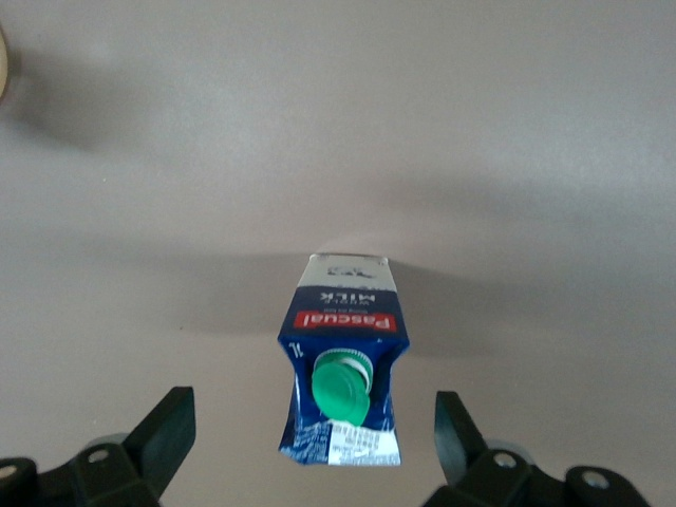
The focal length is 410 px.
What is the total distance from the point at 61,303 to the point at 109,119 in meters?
0.193

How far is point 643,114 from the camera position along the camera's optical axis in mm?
365

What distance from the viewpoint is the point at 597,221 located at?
389 mm

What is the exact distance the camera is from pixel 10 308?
1.364 feet

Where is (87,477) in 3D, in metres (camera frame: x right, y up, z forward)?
(-0.060, -0.052, 0.096)

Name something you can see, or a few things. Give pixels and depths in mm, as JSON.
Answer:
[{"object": "milk", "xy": [344, 359], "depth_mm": 208}]

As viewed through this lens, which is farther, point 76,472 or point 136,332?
point 136,332

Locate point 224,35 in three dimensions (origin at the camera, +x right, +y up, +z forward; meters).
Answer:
(-0.101, 0.193, 0.353)

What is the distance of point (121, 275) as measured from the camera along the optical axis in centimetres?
40.6

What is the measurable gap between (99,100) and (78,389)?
11.79 inches

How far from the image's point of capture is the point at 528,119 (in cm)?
36.7

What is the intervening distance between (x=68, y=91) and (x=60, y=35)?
0.045 m

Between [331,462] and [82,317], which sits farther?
[82,317]

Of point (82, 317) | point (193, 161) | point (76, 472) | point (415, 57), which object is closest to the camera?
point (76, 472)

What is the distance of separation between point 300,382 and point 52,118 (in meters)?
0.347

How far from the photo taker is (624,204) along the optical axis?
1.261ft

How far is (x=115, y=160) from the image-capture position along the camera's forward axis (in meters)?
0.379

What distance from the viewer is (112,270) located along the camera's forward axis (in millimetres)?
405
